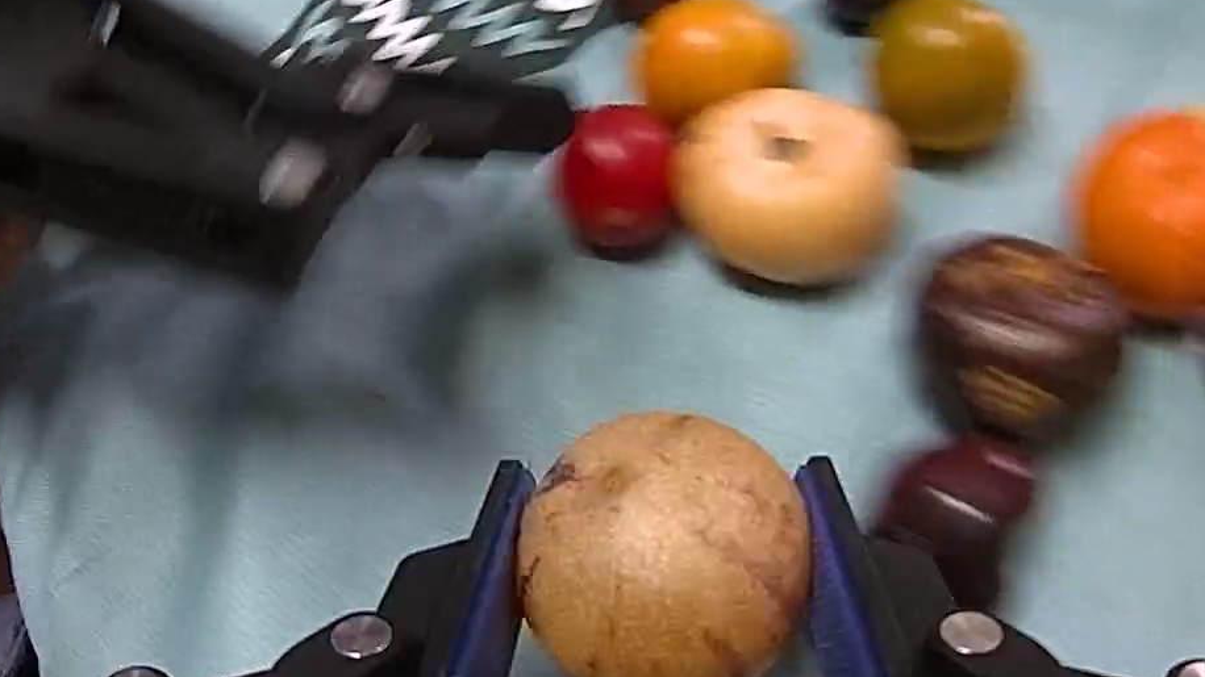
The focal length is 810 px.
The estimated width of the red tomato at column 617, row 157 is 2.5 cm.
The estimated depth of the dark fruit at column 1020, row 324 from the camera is 12.9 cm.
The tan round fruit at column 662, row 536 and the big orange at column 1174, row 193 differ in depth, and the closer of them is the tan round fruit.
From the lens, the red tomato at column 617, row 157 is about 16.9 cm away.
